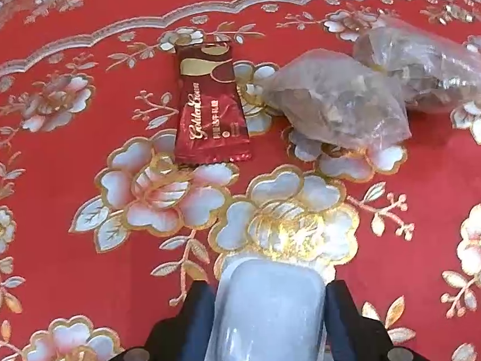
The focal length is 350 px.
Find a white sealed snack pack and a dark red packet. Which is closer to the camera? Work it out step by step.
White sealed snack pack: at (265, 336), depth ~ 11.1 cm
Dark red packet: at (210, 106), depth ~ 16.3 cm
Depths: 11.1 < 16.3
Closer: white sealed snack pack
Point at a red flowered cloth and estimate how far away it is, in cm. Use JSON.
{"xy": [1, 112], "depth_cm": 17.1}
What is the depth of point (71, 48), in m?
0.197
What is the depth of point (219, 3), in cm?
22.4
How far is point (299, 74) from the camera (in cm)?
13.9
